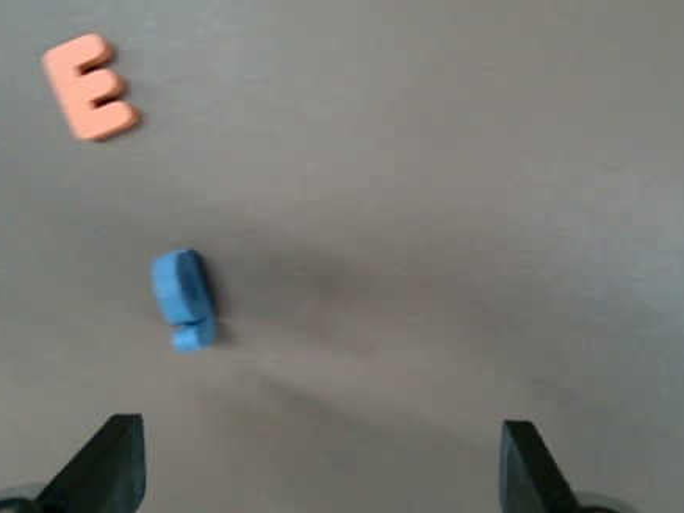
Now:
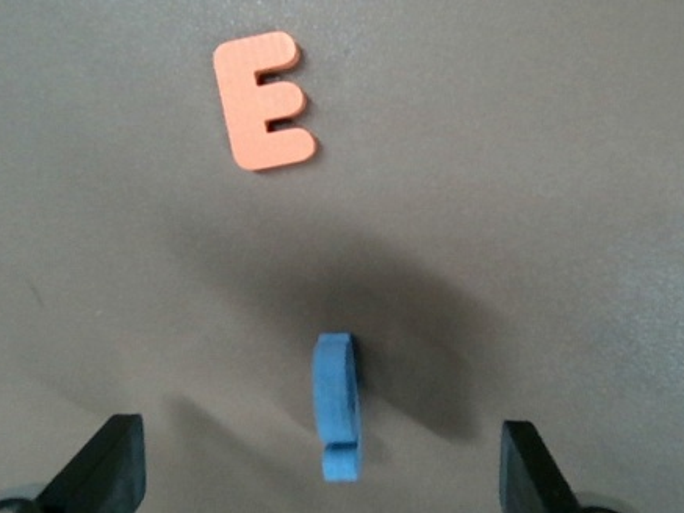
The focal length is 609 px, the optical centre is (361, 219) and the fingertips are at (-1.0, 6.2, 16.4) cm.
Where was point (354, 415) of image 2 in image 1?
[197, 303]
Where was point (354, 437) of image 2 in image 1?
[196, 318]
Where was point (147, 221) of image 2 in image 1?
[24, 193]
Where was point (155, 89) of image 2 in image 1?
[10, 95]
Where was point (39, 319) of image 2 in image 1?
out of view
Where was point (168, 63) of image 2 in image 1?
[14, 73]
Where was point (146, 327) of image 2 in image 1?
[39, 275]
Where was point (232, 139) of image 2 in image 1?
[70, 119]
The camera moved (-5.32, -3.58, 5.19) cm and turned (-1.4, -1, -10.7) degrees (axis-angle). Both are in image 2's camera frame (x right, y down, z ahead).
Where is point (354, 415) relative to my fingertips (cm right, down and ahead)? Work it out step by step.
In image 1: (197, 303)
Lens distortion: small
Without the rotation = (197, 303) rotated by (1.4, 1, 10.7) degrees = (197, 257)
Shift in y = 257 - 415 = -158 px
Pixels from centre = 257 - 219 = 38 px
Depth = (focal length * move down - pixels from centre * move ahead) / shift = (609 * (-3.58) - 38 * 5.19) / (-158) = (-2180.22 - 197.22) / (-158) = -2377.44 / (-158) = 15.0 cm
Right of the camera = (x - centre x) * depth / focal length = (354 - 361) * 15.0 / 609 = -0.2 cm
Down from the camera = (y - centre y) * depth / focal length = (415 - 219) * 15.0 / 609 = 4.8 cm
From the fingertips = (right, down, depth) - fingertips = (-0.2, 4.8, 15.0) - (-1.0, 6.2, 16.4) = (0.8, -1.4, -1.4) cm
Is that point where the fingertips would close? maybe
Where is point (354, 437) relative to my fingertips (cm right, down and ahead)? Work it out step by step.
In image 1: (196, 318)
Lens distortion: small
Without the rotation = (196, 318) rotated by (1.4, 1, 10.7) degrees = (194, 271)
Shift in y = 271 - 437 = -166 px
Pixels from centre = 271 - 219 = 52 px
Depth = (focal length * move down - pixels from centre * move ahead) / shift = (609 * (-3.58) - 52 * 5.19) / (-166) = (-2180.22 - 269.88) / (-166) = -2450.1 / (-166) = 14.8 cm
Right of the camera = (x - centre x) * depth / focal length = (354 - 361) * 14.8 / 609 = -0.2 cm
Down from the camera = (y - centre y) * depth / focal length = (437 - 219) * 14.8 / 609 = 5.3 cm
From the fingertips = (right, down, depth) - fingertips = (-0.2, 5.3, 14.8) - (-1.0, 6.2, 16.4) = (0.8, -0.9, -1.6) cm
Is that point where the fingertips would close? maybe
